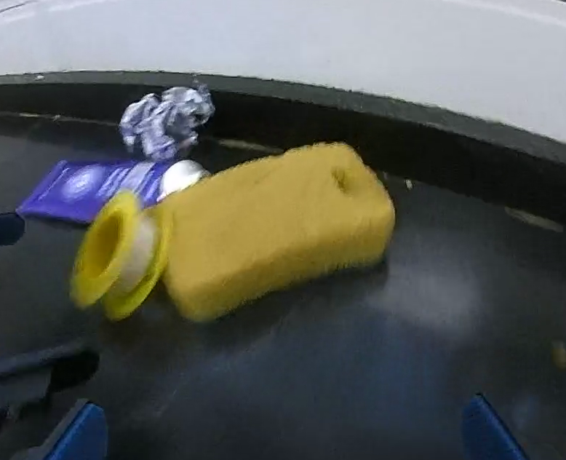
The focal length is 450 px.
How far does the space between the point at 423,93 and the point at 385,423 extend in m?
0.161

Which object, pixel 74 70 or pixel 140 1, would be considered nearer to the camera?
pixel 140 1

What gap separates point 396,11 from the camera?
0.193 meters

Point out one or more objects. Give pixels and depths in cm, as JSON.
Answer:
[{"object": "spool", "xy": [120, 263], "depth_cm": 17.3}, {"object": "sponge", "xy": [276, 231], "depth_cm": 18.4}, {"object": "purple wrapper", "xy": [86, 186], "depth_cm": 26.2}]

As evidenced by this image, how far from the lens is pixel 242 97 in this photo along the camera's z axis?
0.844ft

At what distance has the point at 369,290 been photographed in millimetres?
194

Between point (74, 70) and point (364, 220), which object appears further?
point (74, 70)

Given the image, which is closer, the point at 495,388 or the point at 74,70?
the point at 495,388

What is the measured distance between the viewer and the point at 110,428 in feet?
0.530

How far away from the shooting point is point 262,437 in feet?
0.504

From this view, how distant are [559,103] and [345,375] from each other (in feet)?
0.530

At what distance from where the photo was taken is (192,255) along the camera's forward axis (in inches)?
7.19

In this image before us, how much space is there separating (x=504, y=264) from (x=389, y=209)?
63 mm

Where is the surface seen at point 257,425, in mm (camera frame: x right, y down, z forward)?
(-10, 73, 157)

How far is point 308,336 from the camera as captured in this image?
18.2 cm

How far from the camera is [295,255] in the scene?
18.1 centimetres

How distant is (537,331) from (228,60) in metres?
0.228

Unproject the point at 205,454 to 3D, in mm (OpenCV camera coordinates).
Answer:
(-30, 83, 151)
